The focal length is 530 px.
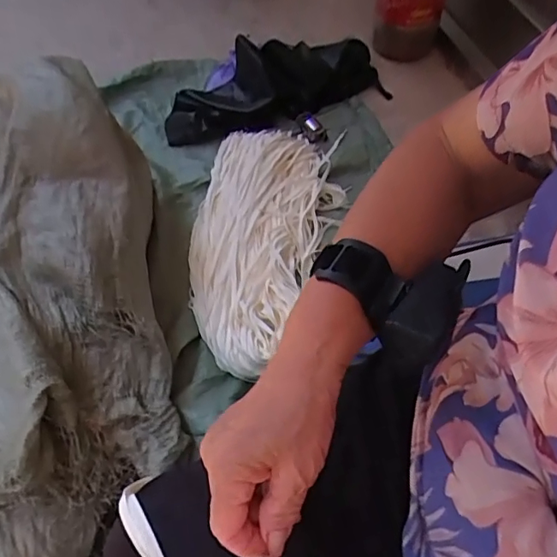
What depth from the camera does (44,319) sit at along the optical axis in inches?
26.97

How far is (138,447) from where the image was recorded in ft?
2.206

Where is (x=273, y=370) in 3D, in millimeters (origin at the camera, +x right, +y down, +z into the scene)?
(-3, 53, 304)

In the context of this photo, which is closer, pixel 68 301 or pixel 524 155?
pixel 524 155

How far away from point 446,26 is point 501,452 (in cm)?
110.4

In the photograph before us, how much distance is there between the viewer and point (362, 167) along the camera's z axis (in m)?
1.060

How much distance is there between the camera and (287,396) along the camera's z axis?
288 millimetres

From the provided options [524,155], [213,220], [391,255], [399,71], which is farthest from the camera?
[399,71]

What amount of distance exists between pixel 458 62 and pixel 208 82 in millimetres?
584

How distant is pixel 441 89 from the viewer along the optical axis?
49.04 inches

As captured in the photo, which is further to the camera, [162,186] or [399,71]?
[399,71]

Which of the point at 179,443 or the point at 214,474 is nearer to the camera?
the point at 214,474

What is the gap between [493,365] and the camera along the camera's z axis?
346 millimetres

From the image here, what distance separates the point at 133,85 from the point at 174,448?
34.60 inches

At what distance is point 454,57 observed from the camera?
47.23 inches

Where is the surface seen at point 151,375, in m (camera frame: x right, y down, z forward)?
(-0.176, 0.134, 0.731)

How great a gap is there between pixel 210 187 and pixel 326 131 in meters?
0.285

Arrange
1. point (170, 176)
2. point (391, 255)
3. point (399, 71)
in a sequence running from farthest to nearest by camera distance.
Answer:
point (399, 71) > point (170, 176) > point (391, 255)

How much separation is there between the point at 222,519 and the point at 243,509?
0.040ft

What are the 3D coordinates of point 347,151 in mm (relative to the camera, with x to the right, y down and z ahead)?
(145, -267, 1096)

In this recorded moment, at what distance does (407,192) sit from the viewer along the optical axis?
13.93 inches

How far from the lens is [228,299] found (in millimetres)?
857

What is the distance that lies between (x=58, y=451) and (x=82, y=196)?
0.338 m
